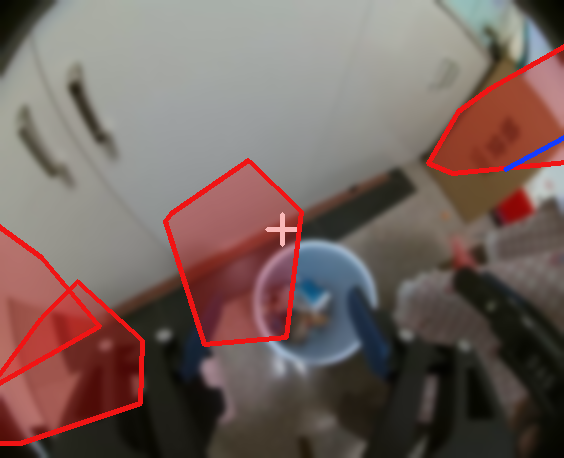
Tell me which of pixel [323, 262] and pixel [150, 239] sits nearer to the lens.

Pixel [150, 239]

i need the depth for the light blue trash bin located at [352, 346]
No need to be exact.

36 centimeters

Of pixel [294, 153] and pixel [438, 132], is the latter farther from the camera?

Yes

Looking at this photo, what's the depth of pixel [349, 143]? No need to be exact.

47 centimeters

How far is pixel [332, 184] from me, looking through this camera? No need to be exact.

64 centimeters

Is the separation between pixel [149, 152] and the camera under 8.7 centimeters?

No

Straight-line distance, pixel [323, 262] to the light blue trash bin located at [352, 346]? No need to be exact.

20 centimeters

